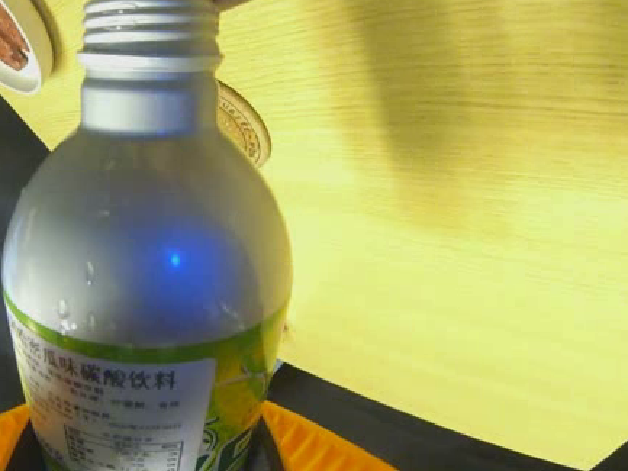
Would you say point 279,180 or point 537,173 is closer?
point 537,173

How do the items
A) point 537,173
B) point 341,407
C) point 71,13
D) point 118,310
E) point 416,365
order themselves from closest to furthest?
point 118,310
point 537,173
point 71,13
point 416,365
point 341,407

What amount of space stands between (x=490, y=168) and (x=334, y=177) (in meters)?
0.120

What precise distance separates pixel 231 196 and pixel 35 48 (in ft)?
1.210

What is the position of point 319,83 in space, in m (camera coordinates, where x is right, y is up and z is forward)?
(0.008, 0.101, 0.269)

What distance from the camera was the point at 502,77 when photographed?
0.679 feet

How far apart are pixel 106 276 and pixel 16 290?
0.022 metres

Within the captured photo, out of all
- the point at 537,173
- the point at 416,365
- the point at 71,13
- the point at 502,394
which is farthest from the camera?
the point at 416,365

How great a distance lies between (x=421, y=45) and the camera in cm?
21.5

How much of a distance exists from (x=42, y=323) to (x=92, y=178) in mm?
32

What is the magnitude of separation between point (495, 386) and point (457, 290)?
15.4 cm

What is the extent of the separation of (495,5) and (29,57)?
1.379 feet

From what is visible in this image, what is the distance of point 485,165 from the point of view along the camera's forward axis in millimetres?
259

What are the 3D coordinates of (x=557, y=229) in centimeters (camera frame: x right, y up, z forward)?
(15.2, 0.3, 26.2)

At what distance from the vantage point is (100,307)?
0.233ft

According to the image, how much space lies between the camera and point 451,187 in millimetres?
287

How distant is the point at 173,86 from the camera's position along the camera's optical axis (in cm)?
7.7

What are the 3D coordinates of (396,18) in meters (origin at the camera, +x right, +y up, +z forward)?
(0.048, 0.116, 0.207)

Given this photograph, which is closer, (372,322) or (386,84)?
(386,84)

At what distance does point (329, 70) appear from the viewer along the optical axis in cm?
25.6

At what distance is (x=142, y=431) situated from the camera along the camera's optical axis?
0.085 metres

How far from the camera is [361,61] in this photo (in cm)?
24.1

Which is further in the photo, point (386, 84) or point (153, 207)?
point (386, 84)
